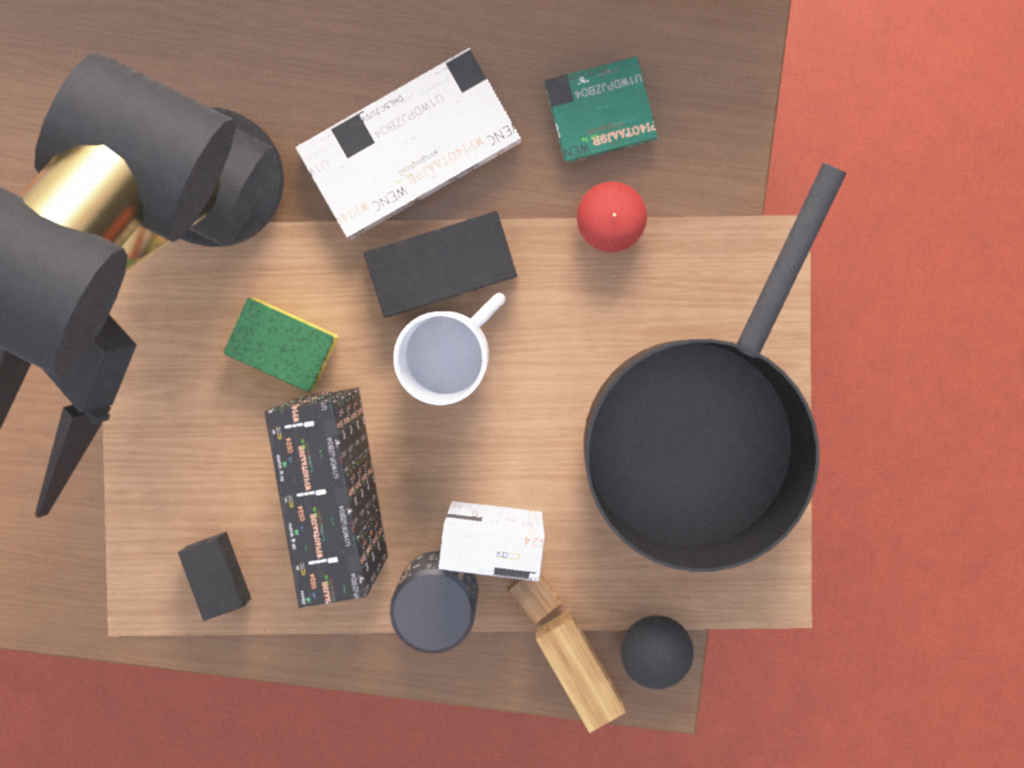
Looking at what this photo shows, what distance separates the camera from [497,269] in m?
1.431

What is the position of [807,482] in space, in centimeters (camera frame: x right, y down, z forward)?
(25.5, 8.5, 138.7)

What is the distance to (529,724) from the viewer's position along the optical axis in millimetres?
2112

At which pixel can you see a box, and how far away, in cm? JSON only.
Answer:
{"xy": [440, 264], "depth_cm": 143.1}

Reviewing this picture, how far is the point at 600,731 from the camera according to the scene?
211.2cm

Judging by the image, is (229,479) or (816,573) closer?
(229,479)

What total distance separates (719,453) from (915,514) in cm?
71.2

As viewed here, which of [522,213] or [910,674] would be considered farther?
[910,674]

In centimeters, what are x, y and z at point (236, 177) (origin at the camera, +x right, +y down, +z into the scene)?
(-22.8, -17.1, 132.9)

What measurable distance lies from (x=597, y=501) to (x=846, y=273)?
2.741ft

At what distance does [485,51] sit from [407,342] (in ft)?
0.905

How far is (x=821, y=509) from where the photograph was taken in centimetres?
209.7

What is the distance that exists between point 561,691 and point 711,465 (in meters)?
0.253

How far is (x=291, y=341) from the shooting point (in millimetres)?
1442

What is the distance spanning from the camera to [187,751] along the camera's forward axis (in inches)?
83.30

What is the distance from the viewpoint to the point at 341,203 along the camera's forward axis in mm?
1435

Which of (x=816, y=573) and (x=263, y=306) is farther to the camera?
(x=816, y=573)

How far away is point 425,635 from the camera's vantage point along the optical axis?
138.1 cm
